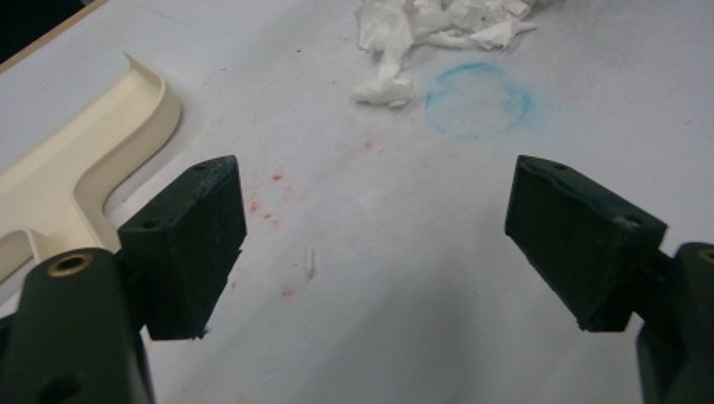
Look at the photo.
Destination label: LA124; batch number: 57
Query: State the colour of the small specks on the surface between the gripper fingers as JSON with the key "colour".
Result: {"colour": "red"}
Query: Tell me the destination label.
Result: The destination label is LA124.
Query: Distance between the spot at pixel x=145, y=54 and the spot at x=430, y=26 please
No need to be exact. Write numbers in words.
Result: twenty-two centimetres
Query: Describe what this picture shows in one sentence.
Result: Two dark gripper fingers are held open above a pale, stained surface with crumpled white paper at the top and a cream-coloured curved object on the left.
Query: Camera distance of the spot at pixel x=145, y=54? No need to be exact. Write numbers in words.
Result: twenty-eight centimetres
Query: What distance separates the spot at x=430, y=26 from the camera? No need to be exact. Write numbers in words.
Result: twenty centimetres
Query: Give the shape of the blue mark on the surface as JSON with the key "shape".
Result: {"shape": "ring"}
